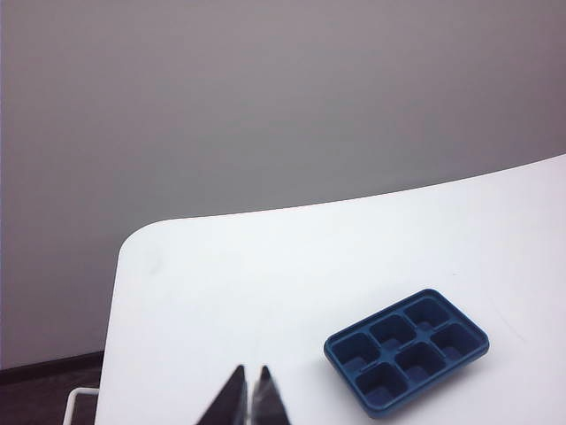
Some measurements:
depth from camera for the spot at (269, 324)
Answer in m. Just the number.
0.325

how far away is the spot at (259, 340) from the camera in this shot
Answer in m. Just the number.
0.313

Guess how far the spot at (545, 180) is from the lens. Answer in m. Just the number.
0.493

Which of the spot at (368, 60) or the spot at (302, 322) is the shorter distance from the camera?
spot at (302, 322)

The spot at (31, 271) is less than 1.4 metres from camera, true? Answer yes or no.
Yes.

